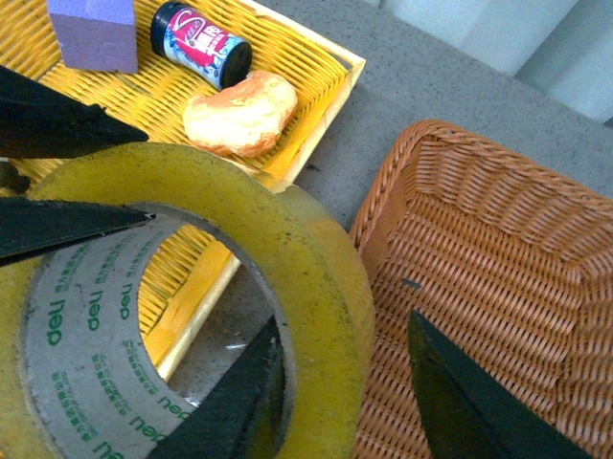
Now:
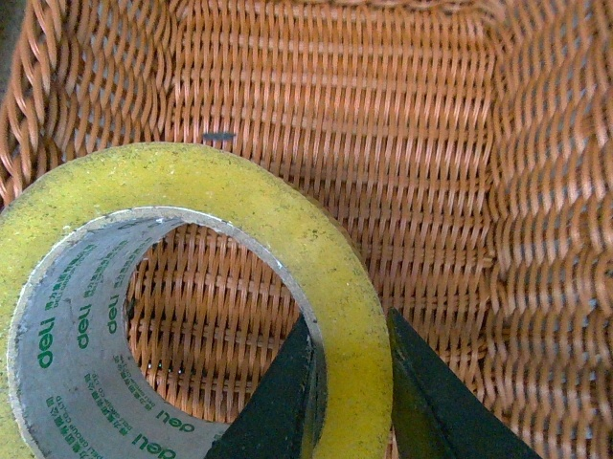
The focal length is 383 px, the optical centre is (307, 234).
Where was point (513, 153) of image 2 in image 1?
[582, 364]
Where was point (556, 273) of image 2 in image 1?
[596, 450]
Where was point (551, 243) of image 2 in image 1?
[596, 431]
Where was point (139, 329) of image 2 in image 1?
hidden
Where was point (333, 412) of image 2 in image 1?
moved
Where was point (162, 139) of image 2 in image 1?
[377, 271]
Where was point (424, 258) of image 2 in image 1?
hidden
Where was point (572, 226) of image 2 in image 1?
out of view
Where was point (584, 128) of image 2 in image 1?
out of view
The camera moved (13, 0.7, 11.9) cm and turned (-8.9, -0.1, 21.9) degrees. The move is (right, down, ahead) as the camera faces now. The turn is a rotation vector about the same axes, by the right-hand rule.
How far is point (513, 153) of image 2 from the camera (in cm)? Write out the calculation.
Match in image 1: (582, 364)
Lens distortion: small
Corrected for the turn = (582, 364) rotated by (8.9, 0.1, -21.9) degrees = (595, 194)
Parallax in x = 595 - 513 = 82 px
Pixels from centre = 595 - 307 = 288 px
Depth = (focal length · move right - pixels from centre · move ahead) / parallax = (383 · 13 - 288 · 11.9) / 82 = (4979 - 3427.2) / 82 = 1551.8 / 82 = 18.9 cm
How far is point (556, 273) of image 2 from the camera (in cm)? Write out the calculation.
Match in image 1: (596, 450)
Lens distortion: small
Corrected for the turn = (596, 450) rotated by (8.9, 0.1, -21.9) degrees = (629, 265)
Parallax in x = 629 - 556 = 73 px
Pixels from centre = 629 - 307 = 322 px
Depth = (focal length · move right - pixels from centre · move ahead) / parallax = (383 · 13 - 322 · 11.9) / 73 = (4979 - 3831.8) / 73 = 1147.2 / 73 = 15.7 cm
